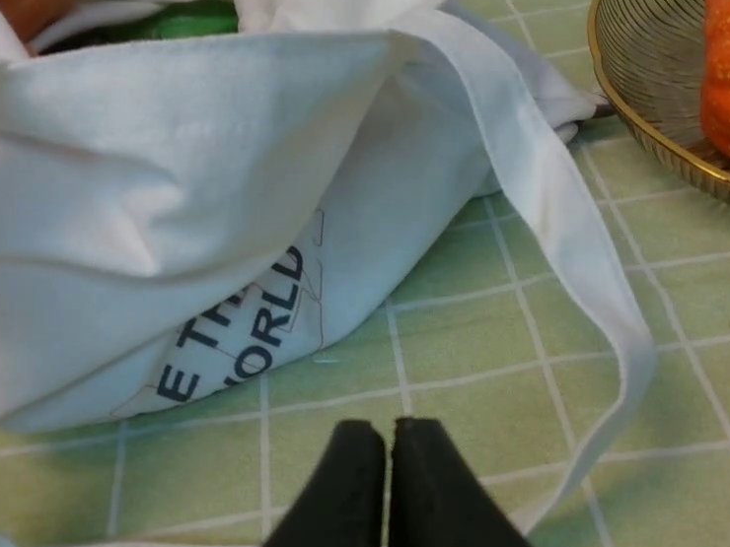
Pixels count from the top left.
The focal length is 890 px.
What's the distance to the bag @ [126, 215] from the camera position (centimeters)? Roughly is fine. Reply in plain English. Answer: In camera coordinates, the bag @ [126, 215] has a depth of 22cm.
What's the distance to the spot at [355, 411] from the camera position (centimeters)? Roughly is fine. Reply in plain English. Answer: Relative to the camera, the spot at [355, 411] sits at a depth of 29cm.
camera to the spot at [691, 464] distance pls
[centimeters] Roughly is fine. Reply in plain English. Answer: The spot at [691, 464] has a depth from the camera of 26cm.
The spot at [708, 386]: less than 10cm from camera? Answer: no
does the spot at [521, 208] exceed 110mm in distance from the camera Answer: yes
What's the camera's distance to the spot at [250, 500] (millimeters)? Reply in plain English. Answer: The spot at [250, 500] sits 271mm from the camera.
